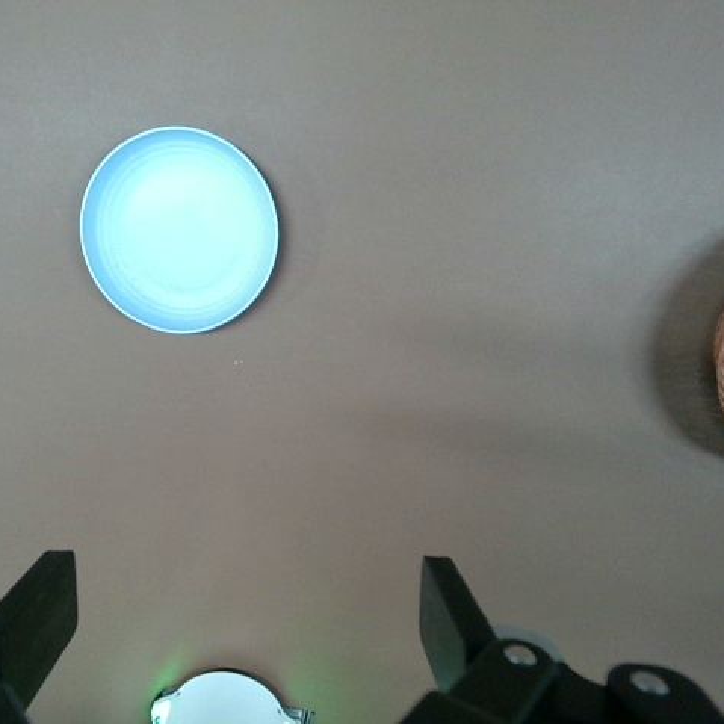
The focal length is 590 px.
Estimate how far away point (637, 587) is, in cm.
65.2
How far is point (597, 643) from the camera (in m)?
0.671
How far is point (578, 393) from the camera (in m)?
0.610
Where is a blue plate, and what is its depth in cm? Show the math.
Pixel: (179, 218)
Opposite edges: (179, 127), (179, 331)
Apparent size = 331 − 127 = 204 px
Real size ≈ 19.9 cm
Depth = focal length × real size / apparent size = 590 × 19.9 / 204 = 57.6 cm
